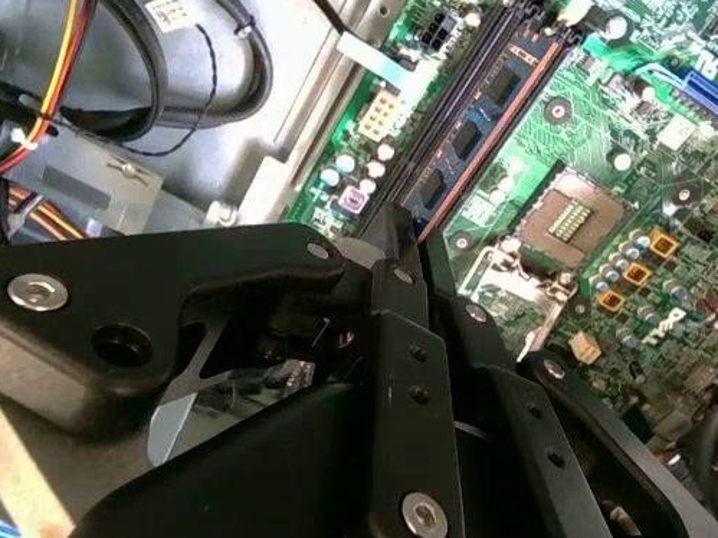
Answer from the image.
[request] Tell me the distance from the viewpoint to point (366, 179). Report lengths in metres. Number only.
[reply] 0.253
[request] distance from camera to point (210, 458) (metres)? Number only.
[reply] 0.067
[request] How much depth separates point (465, 450) from point (376, 23) (metres)? Number only.
[reply] 0.154
